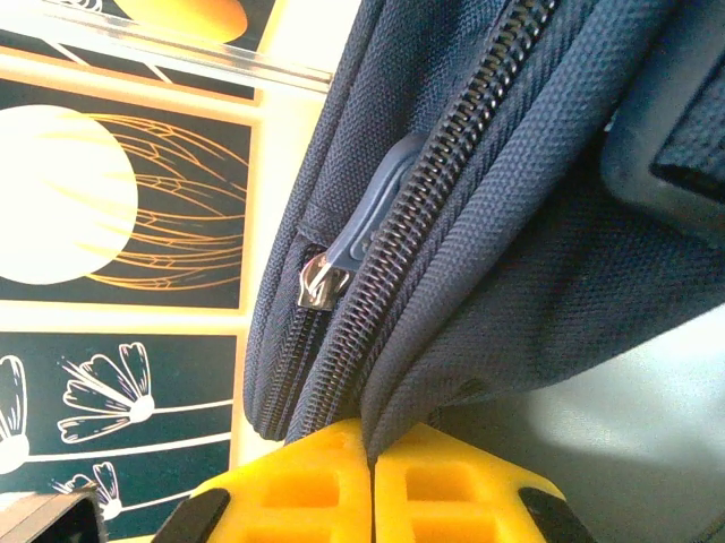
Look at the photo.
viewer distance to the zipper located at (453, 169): 68 millimeters
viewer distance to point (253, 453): 728 millimeters
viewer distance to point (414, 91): 87 millimeters
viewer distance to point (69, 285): 639 millimeters
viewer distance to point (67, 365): 634 millimeters
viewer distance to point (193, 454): 694 millimeters
